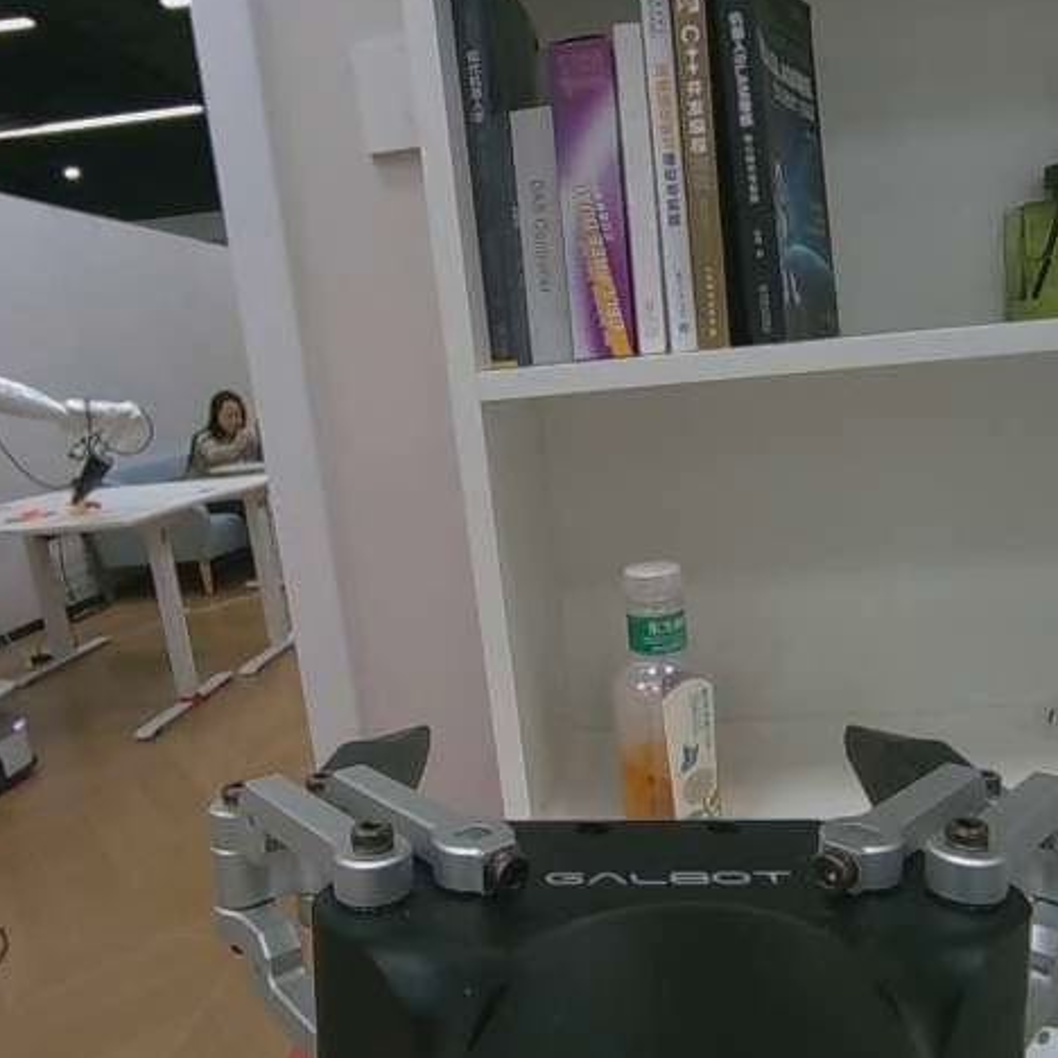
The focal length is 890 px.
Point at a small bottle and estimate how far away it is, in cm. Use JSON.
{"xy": [663, 701], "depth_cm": 59.6}
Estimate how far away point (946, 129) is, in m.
0.713
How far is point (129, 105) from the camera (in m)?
5.143
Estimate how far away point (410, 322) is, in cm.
79.1
